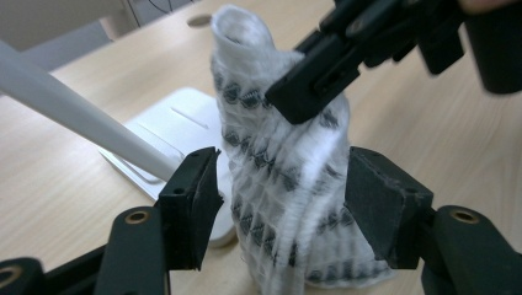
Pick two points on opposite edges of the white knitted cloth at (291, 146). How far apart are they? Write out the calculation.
Actual span ≈ 6.3 cm
Endpoints: (230, 162), (346, 132)
Span in the image = √((346 - 230)² + (162 - 132)²) = 120 px
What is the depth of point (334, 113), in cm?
13.3
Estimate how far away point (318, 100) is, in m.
0.124
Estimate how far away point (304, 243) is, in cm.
12.8
